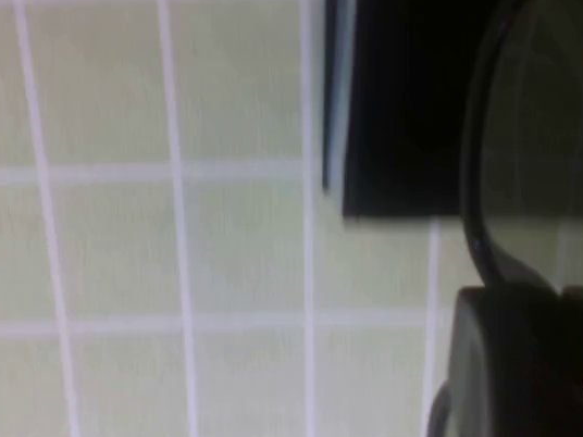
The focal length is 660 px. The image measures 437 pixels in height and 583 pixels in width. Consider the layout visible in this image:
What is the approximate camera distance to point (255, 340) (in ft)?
0.742

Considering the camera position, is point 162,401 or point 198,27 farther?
point 162,401

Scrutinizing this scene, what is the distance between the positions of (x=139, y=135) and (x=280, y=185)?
0.149 feet

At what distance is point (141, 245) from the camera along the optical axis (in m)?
0.216

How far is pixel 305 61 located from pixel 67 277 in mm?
106

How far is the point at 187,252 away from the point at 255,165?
3.8 centimetres

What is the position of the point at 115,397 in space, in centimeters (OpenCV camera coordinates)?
(-6.2, 6.3, 23.2)

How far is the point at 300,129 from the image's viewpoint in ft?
0.660

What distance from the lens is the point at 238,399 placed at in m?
0.232

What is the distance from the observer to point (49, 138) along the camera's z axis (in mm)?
206

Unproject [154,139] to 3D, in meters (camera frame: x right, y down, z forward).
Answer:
(-0.041, -0.024, 0.199)

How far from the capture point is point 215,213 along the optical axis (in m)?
0.210

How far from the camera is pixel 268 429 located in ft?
0.775

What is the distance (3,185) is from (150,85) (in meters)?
0.060

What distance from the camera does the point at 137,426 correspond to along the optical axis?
0.235 metres

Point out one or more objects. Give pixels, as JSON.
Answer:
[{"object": "dark-rimmed lens", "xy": [553, 128]}]

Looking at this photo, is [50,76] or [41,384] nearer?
[50,76]
